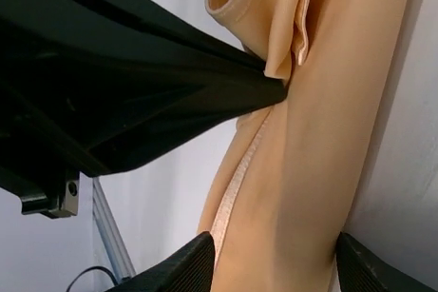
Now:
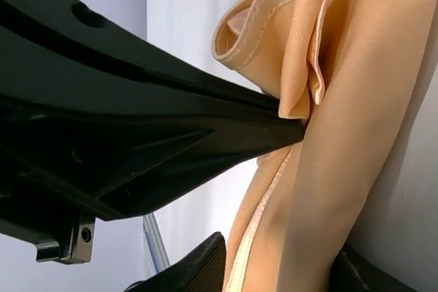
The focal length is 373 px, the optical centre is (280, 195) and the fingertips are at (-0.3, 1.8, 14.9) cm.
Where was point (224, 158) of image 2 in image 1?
[210, 116]
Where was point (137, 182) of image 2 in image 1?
[125, 136]
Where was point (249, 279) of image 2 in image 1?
[230, 239]
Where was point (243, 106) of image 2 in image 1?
[233, 63]
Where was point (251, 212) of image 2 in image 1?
[230, 174]
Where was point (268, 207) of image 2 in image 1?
[250, 169]
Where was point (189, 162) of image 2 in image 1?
[176, 119]
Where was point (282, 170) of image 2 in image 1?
[262, 132]
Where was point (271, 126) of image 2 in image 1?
[258, 84]
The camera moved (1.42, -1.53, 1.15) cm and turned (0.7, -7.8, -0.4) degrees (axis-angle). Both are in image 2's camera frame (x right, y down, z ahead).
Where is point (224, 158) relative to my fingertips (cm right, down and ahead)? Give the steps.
In image 1: (210, 116)
Lens distortion: small
With the camera's turn undone = (210, 116) rotated by (-0.7, 7.8, 0.4) degrees = (262, 122)
Parallax in x = 262 - 224 = 38 px
Pixels from centre = 262 - 280 = -18 px
Depth = (focal length * move right - pixels from centre * move ahead) / parallax = (373 * 1.42 - (-18) * 1.15) / 38 = (529.66 - (-20.7)) / 38 = 550.36 / 38 = 14.5 cm
Right of the camera = (x - centre x) * depth / focal length = (224 - 280) * 14.5 / 373 = -2.2 cm
Down from the camera = (y - centre y) * depth / focal length = (158 - 195) * 14.5 / 373 = -1.4 cm
From the fingertips = (right, down, depth) - fingertips = (-2.2, -1.4, 14.5) - (-0.3, 1.8, 14.9) = (-1.9, -3.2, -0.4) cm
Is that point where the fingertips would close? no
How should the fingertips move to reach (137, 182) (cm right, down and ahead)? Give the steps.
In image 1: (125, 136)
Lens distortion: small
With the camera's turn undone = (125, 136) rotated by (-0.7, 7.8, 0.4) degrees = (182, 142)
Parallax in x = 182 - 137 = 45 px
Pixels from centre = 182 - 280 = -98 px
Depth = (focal length * move right - pixels from centre * move ahead) / parallax = (373 * 1.42 - (-98) * 1.15) / 45 = (529.66 - (-112.7)) / 45 = 642.36 / 45 = 14.3 cm
Right of the camera = (x - centre x) * depth / focal length = (137 - 280) * 14.3 / 373 = -5.5 cm
Down from the camera = (y - centre y) * depth / focal length = (182 - 195) * 14.3 / 373 = -0.5 cm
From the fingertips = (right, down, depth) - fingertips = (-5.5, -0.5, 14.3) - (-0.3, 1.8, 14.9) = (-5.2, -2.3, -0.6) cm
Is that point where the fingertips would close? no
